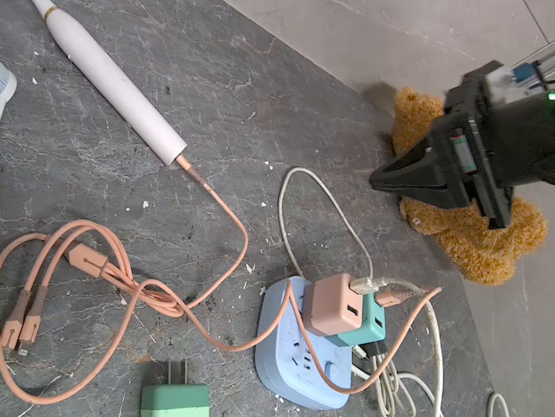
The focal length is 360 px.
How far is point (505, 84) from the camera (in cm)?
25.5
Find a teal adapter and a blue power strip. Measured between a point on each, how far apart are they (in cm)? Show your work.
Teal adapter: pixel (371, 333), depth ≈ 29.3 cm
Blue power strip: pixel (286, 368), depth ≈ 28.7 cm
Gap across the image ≈ 7.5 cm
Depth gap = 29.3 - 28.7 = 0.6 cm
Straight-line distance = √(gap across the image² + depth gap²) = √(7.5² + 0.6²) = 7.5 cm
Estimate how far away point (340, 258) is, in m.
0.435
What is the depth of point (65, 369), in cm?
22.0
